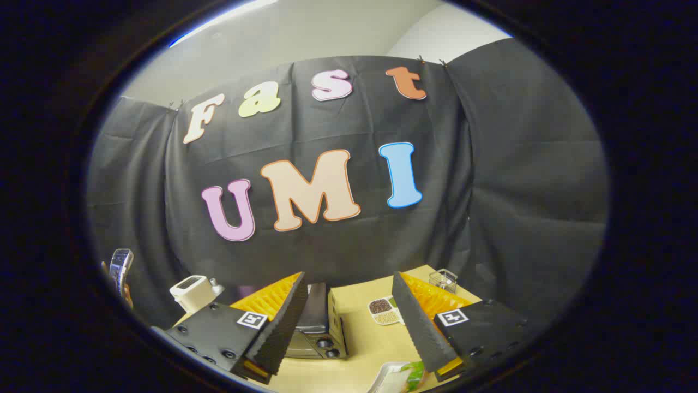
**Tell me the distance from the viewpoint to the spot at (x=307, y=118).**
That's 672 mm.

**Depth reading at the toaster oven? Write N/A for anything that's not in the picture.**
Estimated at 255 mm.

